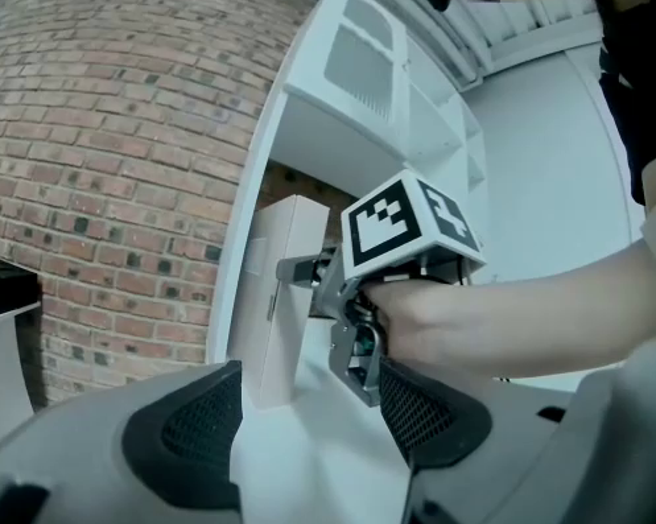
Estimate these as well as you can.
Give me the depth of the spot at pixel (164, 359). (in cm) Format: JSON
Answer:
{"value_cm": 41.7}
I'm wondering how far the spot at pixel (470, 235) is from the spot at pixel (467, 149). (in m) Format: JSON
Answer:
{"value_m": 0.878}
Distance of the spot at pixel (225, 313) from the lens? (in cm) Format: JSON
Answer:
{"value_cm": 24.1}
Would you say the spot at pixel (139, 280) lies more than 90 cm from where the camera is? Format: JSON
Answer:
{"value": false}
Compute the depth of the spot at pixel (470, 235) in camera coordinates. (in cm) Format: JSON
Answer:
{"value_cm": 13.1}
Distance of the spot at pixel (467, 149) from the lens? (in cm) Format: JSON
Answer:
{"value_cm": 70.0}
